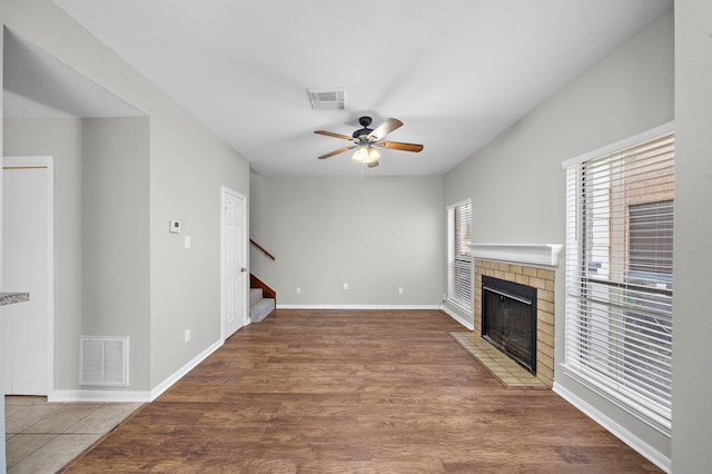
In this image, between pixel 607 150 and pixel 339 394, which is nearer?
pixel 607 150

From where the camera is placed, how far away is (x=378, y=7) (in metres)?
1.60

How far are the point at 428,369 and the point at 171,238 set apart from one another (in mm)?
2810

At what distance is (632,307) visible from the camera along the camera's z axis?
73.7 inches

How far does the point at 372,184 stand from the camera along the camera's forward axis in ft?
18.6

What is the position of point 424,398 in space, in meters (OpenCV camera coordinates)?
(0.58, 1.36, 2.45)

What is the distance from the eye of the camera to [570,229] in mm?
2404

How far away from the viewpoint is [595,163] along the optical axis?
86.4 inches

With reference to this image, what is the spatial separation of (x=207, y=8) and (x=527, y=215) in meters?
3.10

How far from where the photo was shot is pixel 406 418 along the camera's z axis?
2180 millimetres

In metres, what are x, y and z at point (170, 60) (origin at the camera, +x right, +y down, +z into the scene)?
(-1.32, -1.26, 2.08)

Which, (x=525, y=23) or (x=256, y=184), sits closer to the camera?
(x=525, y=23)

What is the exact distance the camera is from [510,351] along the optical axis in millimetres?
3270

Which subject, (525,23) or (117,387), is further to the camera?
(117,387)

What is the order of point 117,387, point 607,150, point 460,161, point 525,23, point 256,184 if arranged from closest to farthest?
point 525,23
point 607,150
point 117,387
point 460,161
point 256,184

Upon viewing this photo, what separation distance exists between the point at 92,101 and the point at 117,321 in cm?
169

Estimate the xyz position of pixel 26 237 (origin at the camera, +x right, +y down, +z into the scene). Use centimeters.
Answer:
(-270, 0, 238)

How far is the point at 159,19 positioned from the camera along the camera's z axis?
1688 millimetres

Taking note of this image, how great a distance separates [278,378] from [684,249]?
291cm

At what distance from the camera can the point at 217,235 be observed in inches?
142

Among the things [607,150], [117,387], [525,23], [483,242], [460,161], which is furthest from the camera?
[460,161]

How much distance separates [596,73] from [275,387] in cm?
357

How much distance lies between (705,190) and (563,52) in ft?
5.11
